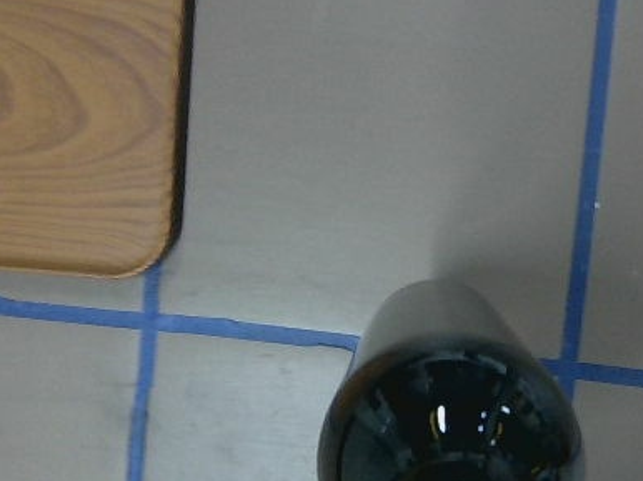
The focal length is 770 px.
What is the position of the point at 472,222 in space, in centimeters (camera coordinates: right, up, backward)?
(8.4, 1.0, -42.8)

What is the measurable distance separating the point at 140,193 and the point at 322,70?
12.7cm

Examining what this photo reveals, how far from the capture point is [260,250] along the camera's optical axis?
0.451 meters

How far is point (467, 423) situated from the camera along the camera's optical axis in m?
0.184

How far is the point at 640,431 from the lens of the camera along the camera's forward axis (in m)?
0.404

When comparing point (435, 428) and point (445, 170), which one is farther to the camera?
point (445, 170)

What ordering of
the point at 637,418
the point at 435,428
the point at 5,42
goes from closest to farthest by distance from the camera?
the point at 435,428
the point at 637,418
the point at 5,42

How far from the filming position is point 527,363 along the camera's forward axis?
0.195 m

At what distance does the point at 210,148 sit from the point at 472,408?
1.004ft

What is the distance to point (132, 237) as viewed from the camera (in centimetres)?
46.3

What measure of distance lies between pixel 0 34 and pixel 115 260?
15.1 cm

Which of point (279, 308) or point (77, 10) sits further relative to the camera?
point (77, 10)

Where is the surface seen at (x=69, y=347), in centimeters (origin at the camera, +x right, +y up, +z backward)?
(-14.8, -6.4, -47.0)

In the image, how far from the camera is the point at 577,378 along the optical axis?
0.412 metres

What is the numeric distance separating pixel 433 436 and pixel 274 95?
30.4 cm

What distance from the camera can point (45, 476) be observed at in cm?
46.9

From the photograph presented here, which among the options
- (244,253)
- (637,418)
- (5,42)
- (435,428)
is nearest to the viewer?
(435,428)

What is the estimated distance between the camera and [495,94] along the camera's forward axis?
0.429m

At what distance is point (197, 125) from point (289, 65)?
0.207 ft

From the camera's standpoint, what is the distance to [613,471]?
1.330ft

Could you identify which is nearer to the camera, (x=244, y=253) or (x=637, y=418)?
(x=637, y=418)

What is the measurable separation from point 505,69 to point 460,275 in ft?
0.386

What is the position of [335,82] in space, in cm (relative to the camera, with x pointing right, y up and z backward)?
(0.9, 8.9, -44.7)
